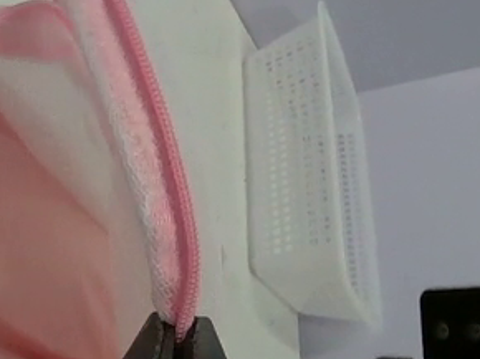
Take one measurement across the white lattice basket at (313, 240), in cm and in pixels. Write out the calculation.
Real size ≈ 32.5 cm
Opposite edges: (295, 29), (318, 314)
Size in the image = √((318 − 295)² + (314 − 29)²) = 286 px
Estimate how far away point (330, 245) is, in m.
0.620
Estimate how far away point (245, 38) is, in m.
0.784
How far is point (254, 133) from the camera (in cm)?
72.2
